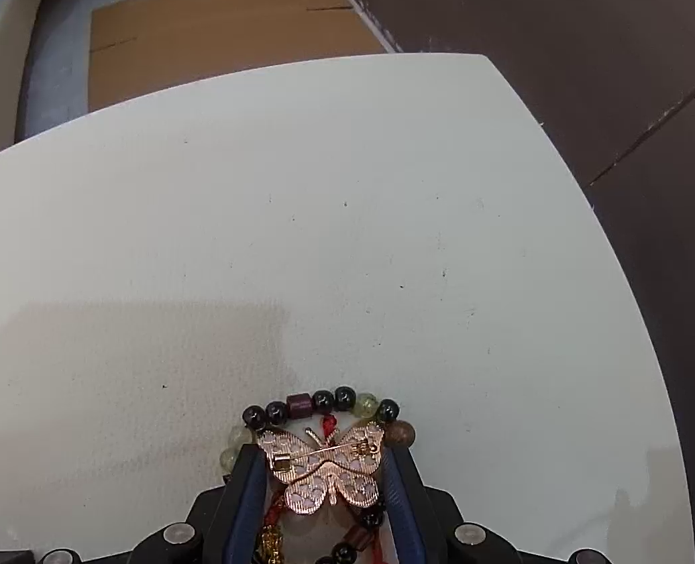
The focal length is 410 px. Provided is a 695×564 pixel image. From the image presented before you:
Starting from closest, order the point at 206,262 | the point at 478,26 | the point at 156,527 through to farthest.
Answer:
1. the point at 156,527
2. the point at 206,262
3. the point at 478,26

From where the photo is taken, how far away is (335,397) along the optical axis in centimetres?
12.9

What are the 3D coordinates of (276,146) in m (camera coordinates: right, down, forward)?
(-0.028, -0.057, 0.162)

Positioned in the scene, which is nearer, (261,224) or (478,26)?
(261,224)

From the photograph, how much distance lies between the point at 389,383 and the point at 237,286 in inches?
2.41

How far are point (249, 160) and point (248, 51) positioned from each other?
0.832 metres

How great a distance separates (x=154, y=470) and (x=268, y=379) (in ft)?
0.156

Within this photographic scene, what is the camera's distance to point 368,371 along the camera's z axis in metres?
0.136

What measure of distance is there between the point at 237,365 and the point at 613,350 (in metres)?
0.164

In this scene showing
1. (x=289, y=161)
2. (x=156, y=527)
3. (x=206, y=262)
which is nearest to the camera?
(x=156, y=527)

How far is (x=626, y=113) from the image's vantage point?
44.2 cm

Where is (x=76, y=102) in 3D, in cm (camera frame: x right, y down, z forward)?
(-55.8, -41.0, 68.2)

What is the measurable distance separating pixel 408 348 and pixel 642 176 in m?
0.525

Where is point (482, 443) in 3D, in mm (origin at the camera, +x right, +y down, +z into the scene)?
(50, 56, 135)

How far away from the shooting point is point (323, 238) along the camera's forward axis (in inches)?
5.93

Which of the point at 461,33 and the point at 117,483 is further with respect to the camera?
the point at 461,33

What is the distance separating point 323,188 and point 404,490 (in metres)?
0.113

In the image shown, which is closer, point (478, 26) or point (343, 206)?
point (343, 206)

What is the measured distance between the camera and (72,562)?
54mm

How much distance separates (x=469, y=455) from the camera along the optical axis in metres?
0.132

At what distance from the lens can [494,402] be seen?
0.141 meters

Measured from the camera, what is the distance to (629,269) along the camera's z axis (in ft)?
1.668

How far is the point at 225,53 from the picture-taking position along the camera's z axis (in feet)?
2.624
